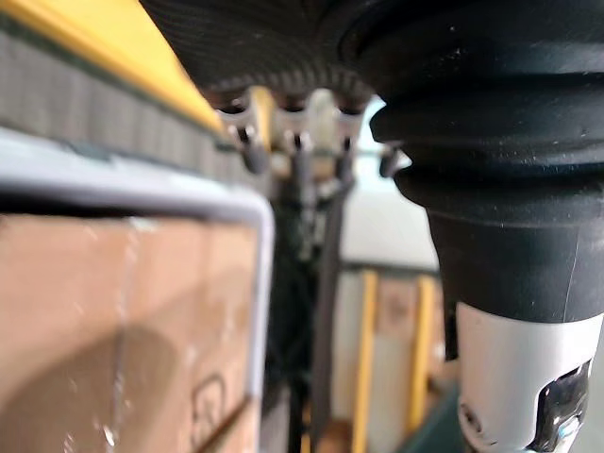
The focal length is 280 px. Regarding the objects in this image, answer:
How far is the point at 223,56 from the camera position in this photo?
0.074 meters

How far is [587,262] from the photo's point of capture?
0.063 meters

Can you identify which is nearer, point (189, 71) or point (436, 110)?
point (436, 110)

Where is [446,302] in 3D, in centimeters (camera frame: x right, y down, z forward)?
(4.1, 2.0, 8.7)

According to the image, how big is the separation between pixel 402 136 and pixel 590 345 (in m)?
0.071

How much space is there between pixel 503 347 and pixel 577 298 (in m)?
0.021

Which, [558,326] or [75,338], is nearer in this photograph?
[558,326]

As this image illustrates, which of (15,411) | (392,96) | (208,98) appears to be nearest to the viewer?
(392,96)

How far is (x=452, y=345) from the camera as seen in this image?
9.2 cm

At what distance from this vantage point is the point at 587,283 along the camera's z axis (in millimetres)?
65

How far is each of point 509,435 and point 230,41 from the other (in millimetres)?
131

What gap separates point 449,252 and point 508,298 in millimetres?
17

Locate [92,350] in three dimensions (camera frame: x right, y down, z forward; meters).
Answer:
(-0.143, 0.076, 0.188)

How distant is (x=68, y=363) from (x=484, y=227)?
22.7cm

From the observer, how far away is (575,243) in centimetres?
6.1

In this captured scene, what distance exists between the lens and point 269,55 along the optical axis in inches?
2.89

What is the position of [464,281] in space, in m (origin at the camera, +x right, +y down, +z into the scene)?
(0.041, 0.012, 0.076)

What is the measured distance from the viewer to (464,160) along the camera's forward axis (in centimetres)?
5.9

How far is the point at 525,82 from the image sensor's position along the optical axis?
47 millimetres

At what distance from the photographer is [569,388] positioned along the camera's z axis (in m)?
0.075

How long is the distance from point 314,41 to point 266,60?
0.59 inches

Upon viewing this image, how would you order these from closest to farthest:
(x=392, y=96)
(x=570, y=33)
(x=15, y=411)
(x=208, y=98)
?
1. (x=570, y=33)
2. (x=392, y=96)
3. (x=208, y=98)
4. (x=15, y=411)
